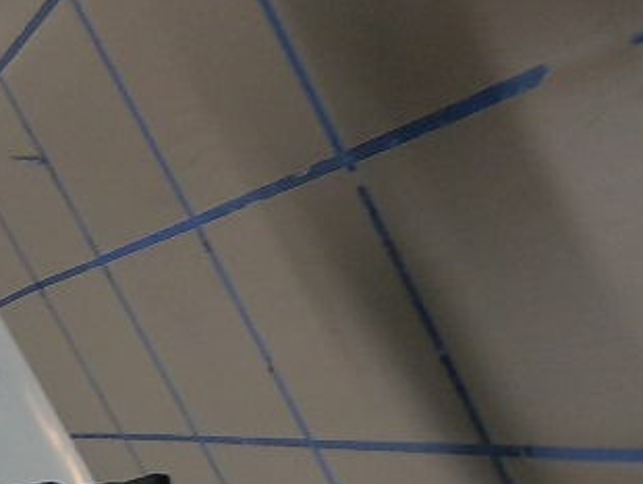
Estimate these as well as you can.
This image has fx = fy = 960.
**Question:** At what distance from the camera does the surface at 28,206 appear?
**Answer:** about 1.153 meters

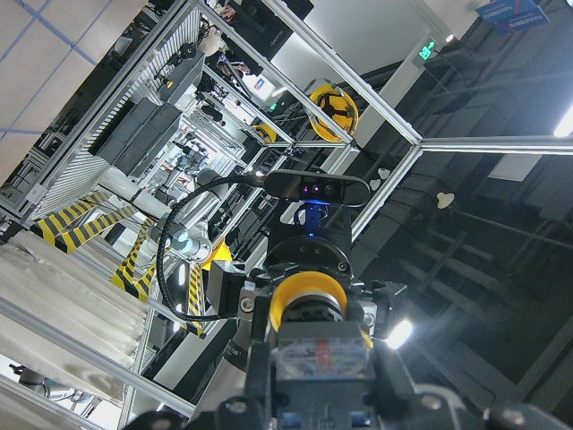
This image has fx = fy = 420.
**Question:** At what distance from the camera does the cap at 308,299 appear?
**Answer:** about 0.197 meters

